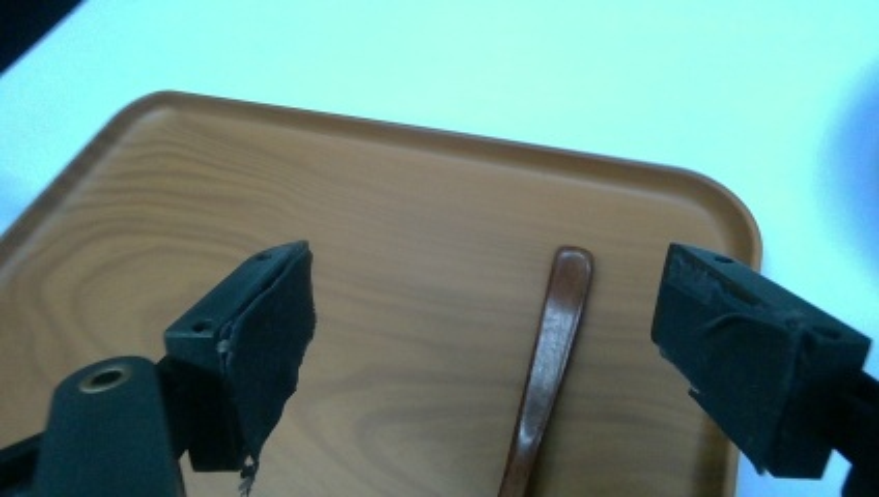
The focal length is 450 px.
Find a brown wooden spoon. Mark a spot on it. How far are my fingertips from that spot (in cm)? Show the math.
Where the fingertips would meet: at (474, 274), depth ≈ 11.2 cm
Brown wooden spoon: at (548, 351), depth ≈ 17.1 cm
Ahead = object depth − fingertip depth = 17.1 − 11.2 = 5.9 cm
Right of the fingertips ≈ 3.3 cm
Down from the fingertips ≈ 3.3 cm
Total distance = √(ahead² + right² + down²) = √(5.9² + 3.3² + 3.3²) = 7.5 cm
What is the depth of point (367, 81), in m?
0.285
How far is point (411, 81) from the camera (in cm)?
27.6
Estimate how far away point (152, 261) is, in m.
0.243
